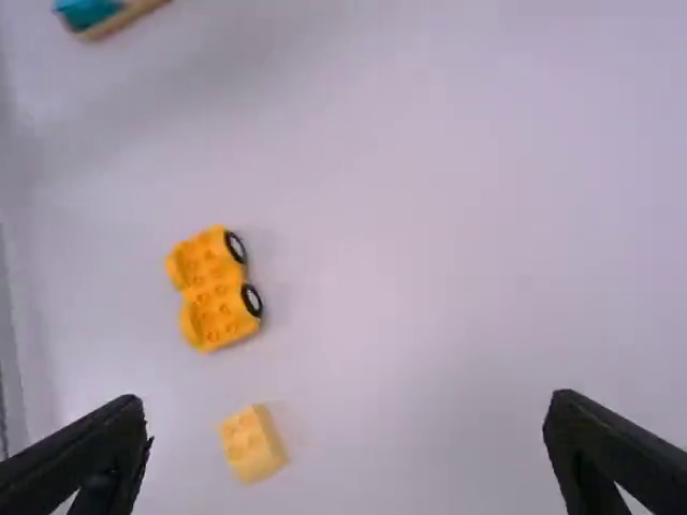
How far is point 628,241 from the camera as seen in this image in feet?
0.948

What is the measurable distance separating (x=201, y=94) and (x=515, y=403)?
387 mm

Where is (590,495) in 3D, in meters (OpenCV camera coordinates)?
(0.047, 0.045, 0.080)

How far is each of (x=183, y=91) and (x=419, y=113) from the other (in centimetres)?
23.8

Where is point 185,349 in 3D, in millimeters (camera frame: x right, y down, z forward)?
(-130, 71, 341)

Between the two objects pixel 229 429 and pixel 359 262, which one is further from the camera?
pixel 359 262

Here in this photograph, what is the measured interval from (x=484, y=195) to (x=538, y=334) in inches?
4.28

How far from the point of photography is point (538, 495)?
26.0cm

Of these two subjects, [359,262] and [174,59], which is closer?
[359,262]

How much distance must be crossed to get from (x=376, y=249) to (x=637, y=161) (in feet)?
0.656

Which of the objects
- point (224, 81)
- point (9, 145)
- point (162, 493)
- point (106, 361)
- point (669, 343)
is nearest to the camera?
point (669, 343)

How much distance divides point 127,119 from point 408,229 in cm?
31.2

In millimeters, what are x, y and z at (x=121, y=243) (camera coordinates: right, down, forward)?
(-205, -18, 385)

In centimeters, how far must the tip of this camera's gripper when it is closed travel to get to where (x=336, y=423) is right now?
21.9

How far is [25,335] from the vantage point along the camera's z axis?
380 mm

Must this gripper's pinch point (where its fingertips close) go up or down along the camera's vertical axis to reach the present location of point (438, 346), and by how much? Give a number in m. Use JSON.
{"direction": "down", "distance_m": 0.024}

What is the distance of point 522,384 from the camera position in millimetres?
280

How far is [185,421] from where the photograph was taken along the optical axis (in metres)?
0.325

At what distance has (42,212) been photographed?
1.368 ft

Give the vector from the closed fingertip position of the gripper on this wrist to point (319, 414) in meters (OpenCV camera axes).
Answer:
(-0.019, 0.075, 0.209)

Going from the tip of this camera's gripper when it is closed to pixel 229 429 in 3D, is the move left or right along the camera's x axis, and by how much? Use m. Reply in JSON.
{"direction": "left", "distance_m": 0.082}

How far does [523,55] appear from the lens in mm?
347

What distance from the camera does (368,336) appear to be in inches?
12.25

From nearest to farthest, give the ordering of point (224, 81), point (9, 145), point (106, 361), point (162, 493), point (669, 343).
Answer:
point (669, 343) < point (162, 493) < point (106, 361) < point (224, 81) < point (9, 145)

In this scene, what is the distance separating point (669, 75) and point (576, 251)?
0.158m

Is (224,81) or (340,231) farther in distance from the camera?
(224,81)

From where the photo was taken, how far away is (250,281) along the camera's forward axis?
0.345 meters
